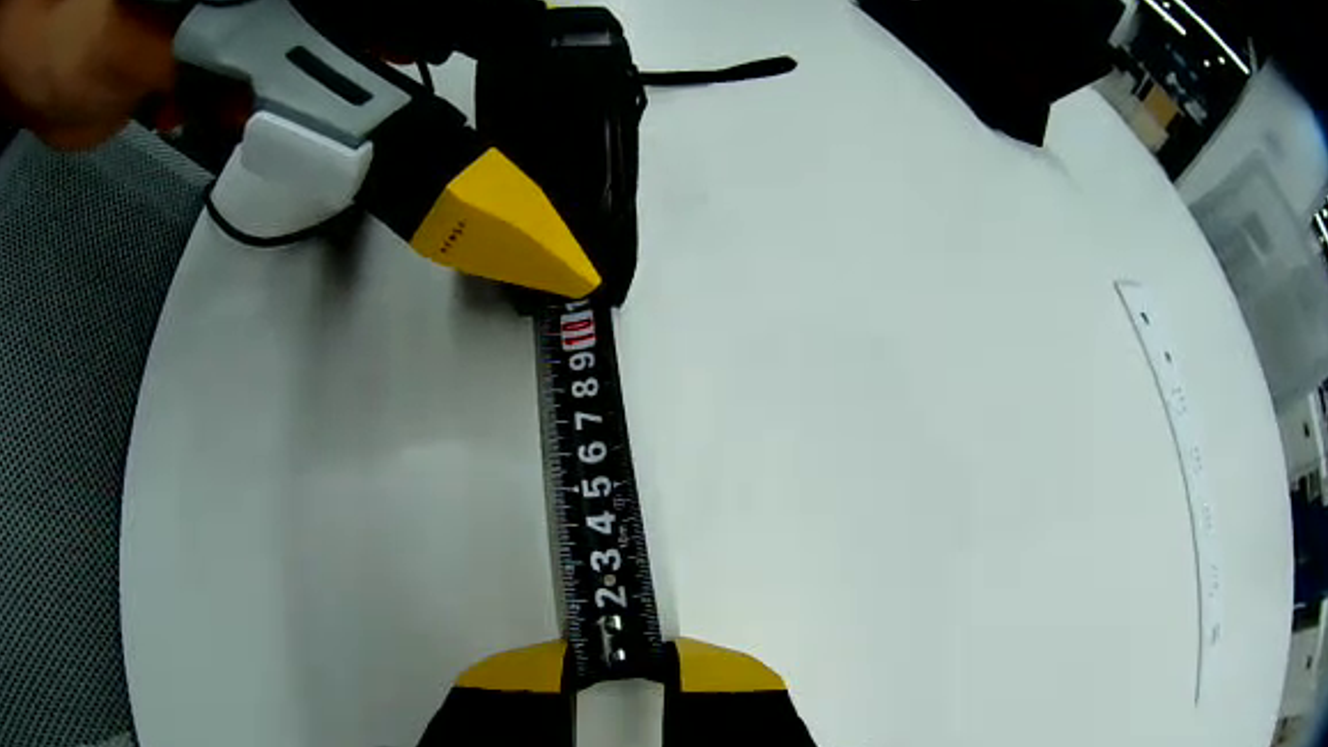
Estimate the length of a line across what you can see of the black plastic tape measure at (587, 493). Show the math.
True size ~ 2.2 cm
Edges: (551, 499), (635, 486)
Apparent size = sqrt((635 - 551)**2 + (499 - 486)**2) = 85 px
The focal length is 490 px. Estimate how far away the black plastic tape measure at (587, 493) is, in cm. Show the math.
Distance = focal length * true size / apparent size = 490 * 2.2 / 85 = 12.7 cm
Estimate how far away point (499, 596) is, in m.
0.132
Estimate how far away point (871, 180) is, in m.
0.193
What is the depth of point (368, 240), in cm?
18.7
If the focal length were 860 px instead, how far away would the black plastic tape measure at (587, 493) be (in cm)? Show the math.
Distance = focal length * true size / apparent size = 860 * 2.2 / 85 = 22.3 cm
